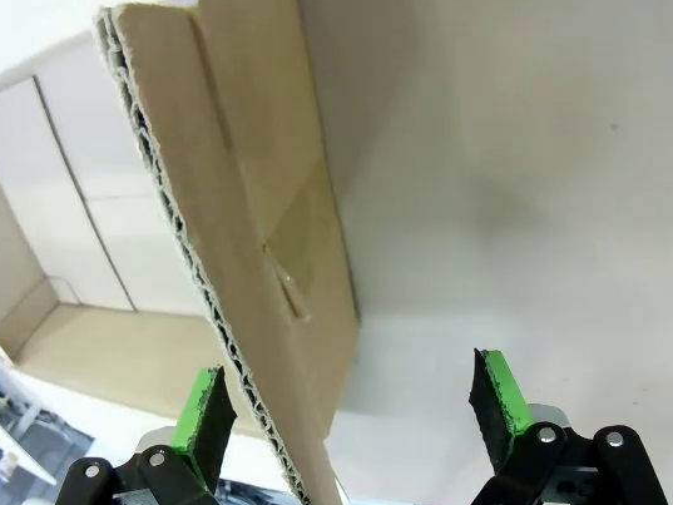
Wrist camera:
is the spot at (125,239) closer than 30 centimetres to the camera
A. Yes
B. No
B.
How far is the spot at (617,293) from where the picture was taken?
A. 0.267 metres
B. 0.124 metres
A.
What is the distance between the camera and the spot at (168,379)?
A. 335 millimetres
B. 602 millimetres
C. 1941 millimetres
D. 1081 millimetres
A.
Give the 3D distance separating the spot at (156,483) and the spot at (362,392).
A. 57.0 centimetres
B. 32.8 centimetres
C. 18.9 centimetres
B.
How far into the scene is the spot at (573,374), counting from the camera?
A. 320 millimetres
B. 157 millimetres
A.
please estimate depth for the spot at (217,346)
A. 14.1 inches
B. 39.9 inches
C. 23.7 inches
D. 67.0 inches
A.
